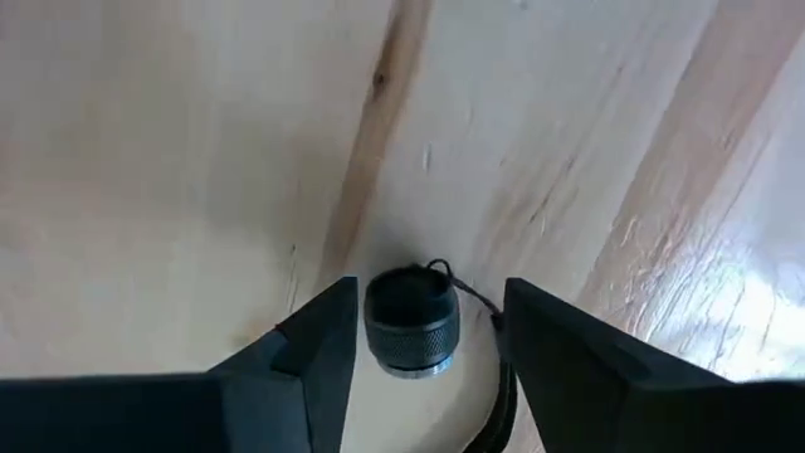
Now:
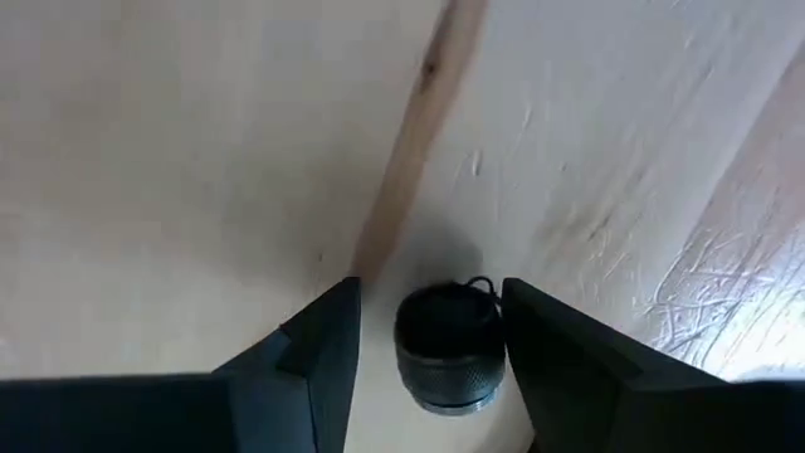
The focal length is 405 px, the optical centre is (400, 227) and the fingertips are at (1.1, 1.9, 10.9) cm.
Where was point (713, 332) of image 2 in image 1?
[645, 298]
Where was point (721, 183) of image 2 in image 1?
[640, 167]
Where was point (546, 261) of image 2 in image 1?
[494, 241]
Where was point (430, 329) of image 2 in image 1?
[395, 304]
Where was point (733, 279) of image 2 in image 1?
[658, 252]
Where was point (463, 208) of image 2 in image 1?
[418, 197]
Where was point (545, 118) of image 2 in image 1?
[483, 117]
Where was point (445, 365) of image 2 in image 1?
[403, 332]
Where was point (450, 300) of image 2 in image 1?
[413, 281]
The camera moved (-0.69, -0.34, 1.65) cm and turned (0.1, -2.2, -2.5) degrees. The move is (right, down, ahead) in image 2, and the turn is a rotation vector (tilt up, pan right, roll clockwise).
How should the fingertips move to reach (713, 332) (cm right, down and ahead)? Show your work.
Match in image 1: (645, 298)
Lens distortion: small
Corrected for the turn = (645, 298) rotated by (-0.1, 2.2, 2.5) degrees = (663, 312)
Parallax in x = 663 - 713 = -50 px
Pixels from centre = 663 - 400 = 263 px
Depth = (focal length * move right - pixels from centre * move ahead) / parallax = (405 * (-0.69) - 263 * 1.65) / (-50) = (-279.45 - 433.95) / (-50) = -713.4 / (-50) = 14.3 cm
Right of the camera: about 11.2 cm
Down from the camera: about 3.8 cm
Offset = (right, down, depth) - fingertips = (11.2, 3.8, 14.3) - (1.1, 1.9, 10.9) = (10.1, 1.9, 3.4) cm
Between the fingers? no
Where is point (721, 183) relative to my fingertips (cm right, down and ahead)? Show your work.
Match in image 1: (640, 167)
Lens distortion: small
Corrected for the turn = (640, 167) rotated by (-0.1, 2.2, 2.5) degrees = (664, 177)
Parallax in x = 664 - 721 = -57 px
Pixels from centre = 664 - 400 = 264 px
Depth = (focal length * move right - pixels from centre * move ahead) / parallax = (405 * (-0.69) - 264 * 1.65) / (-57) = (-279.45 - 435.6) / (-57) = -715.05 / (-57) = 12.5 cm
Right of the camera: about 10.1 cm
Down from the camera: about -1.4 cm
Offset = (right, down, depth) - fingertips = (10.1, -1.4, 12.5) - (1.1, 1.9, 10.9) = (9.0, -3.3, 1.6) cm
Between the fingers? no
